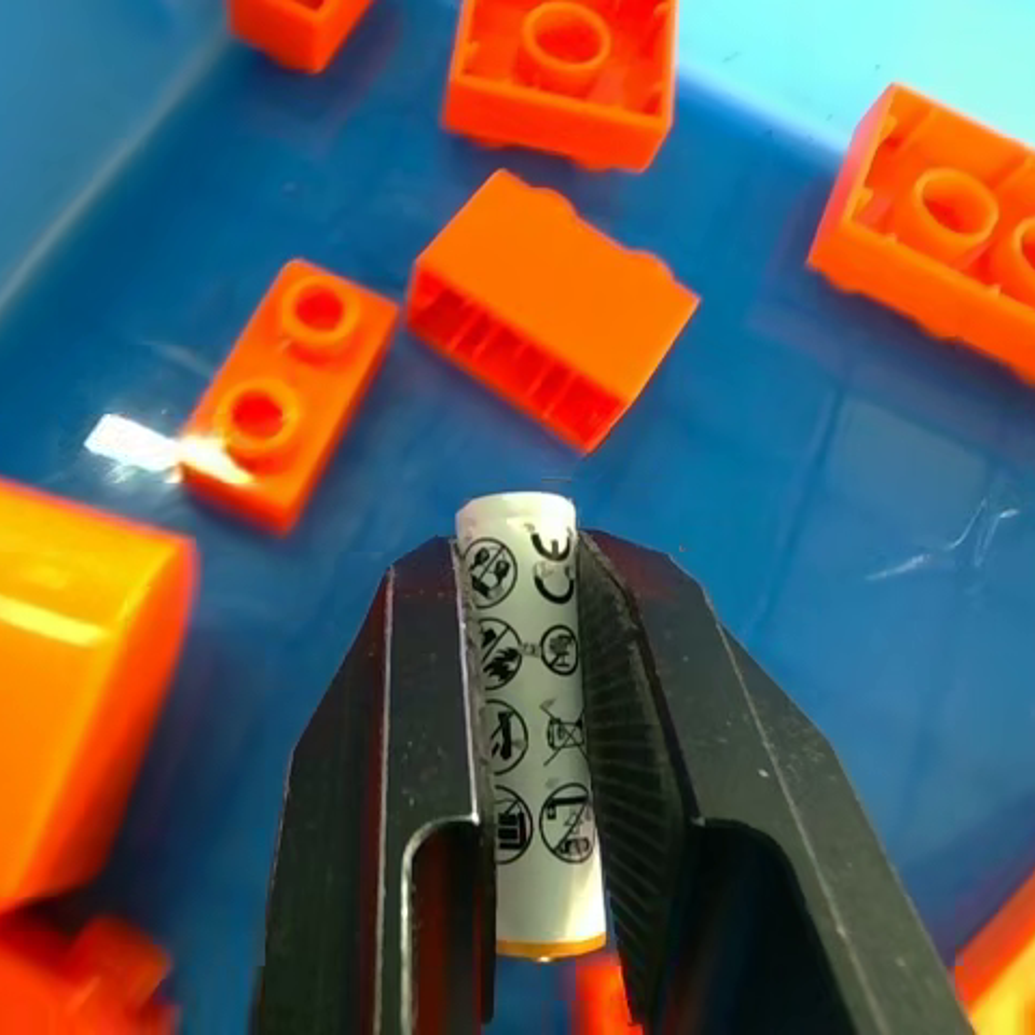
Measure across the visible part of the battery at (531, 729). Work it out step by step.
Real size: about 4.8 cm
Opposite edges: (514, 495), (549, 957)
Apparent size = sqrt((549 - 514)^2 + (957 - 495)^2) = 463 px
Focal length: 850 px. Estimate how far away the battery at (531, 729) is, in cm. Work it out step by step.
Distance from the camera = focal length * real size / apparent size = 850 * 4.8 / 463 = 8.8 cm
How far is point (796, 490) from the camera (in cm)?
12.6
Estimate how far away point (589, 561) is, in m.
0.089
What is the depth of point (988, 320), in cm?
12.9
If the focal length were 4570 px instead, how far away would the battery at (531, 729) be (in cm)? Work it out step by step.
Distance from the camera = focal length * real size / apparent size = 4570 * 4.8 / 463 = 47.4 cm
